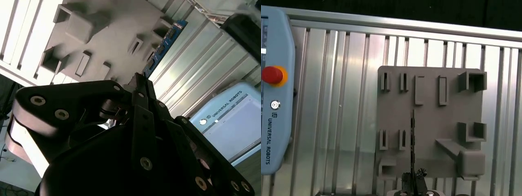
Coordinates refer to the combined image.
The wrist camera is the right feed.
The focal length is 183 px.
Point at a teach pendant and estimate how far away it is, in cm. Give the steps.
Location: (269, 92)
Endpoints: (274, 9), (274, 172)
Size in pixels = 172 − 9 = 163 px
Real size ≈ 28.6 cm
Depth = focal length × real size ÷ size in pixels = 183 × 28.6 ÷ 163 = 32.1 cm
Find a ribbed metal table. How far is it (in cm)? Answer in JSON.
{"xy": [346, 106], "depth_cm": 35.8}
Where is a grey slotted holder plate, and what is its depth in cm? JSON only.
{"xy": [438, 125], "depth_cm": 35.7}
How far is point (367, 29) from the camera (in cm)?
36.2
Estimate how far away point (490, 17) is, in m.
1.181
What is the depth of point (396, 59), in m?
0.364
